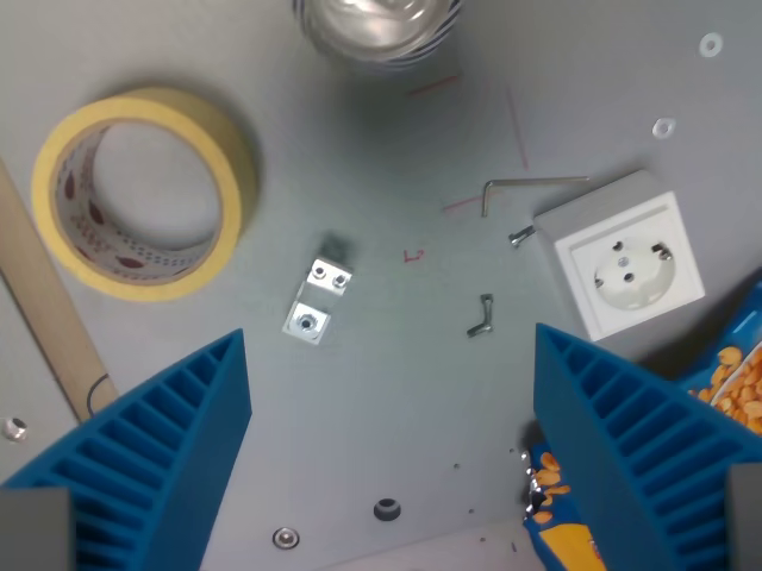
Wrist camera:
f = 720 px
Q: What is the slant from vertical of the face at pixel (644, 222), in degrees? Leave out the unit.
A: 80
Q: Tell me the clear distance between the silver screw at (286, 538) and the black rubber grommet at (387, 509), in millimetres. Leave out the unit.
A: 54
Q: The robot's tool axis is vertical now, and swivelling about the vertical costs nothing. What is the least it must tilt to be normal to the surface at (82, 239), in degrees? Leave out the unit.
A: 90
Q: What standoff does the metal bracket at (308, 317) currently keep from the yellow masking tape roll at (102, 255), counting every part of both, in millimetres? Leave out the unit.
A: 42
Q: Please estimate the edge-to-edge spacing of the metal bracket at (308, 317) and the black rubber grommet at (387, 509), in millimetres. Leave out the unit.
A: 133
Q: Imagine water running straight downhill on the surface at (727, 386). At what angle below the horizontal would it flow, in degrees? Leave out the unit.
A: 10
